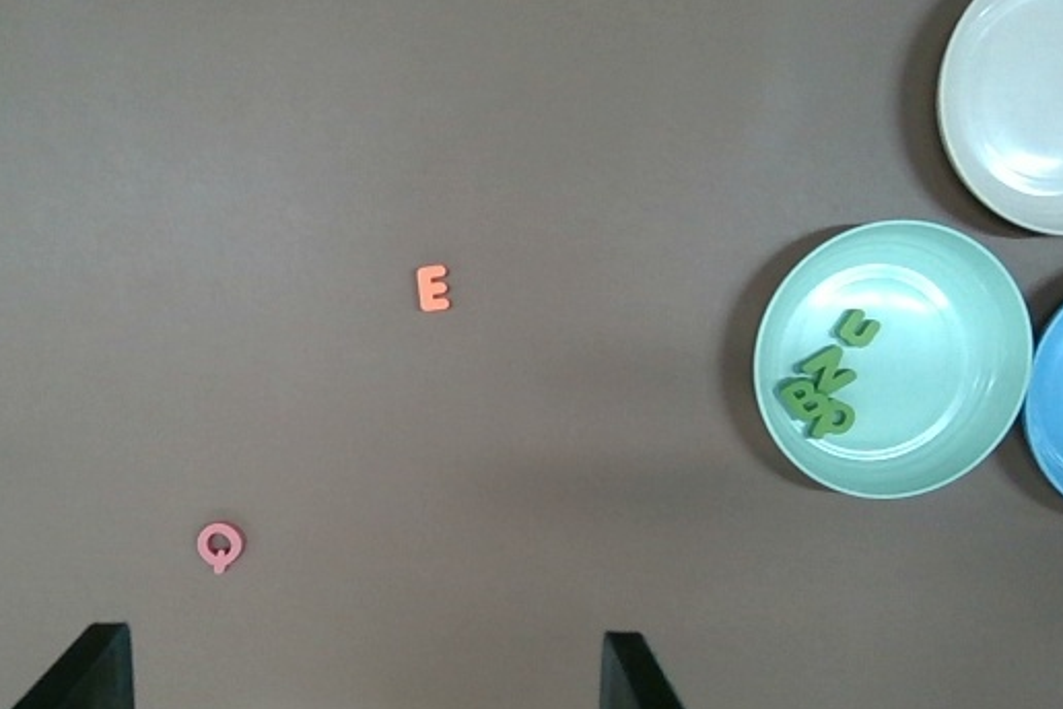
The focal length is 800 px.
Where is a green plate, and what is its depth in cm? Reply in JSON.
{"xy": [928, 400], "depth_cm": 58.4}
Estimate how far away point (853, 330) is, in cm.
57.2
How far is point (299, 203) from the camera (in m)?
0.57
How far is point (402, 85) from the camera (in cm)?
56.3
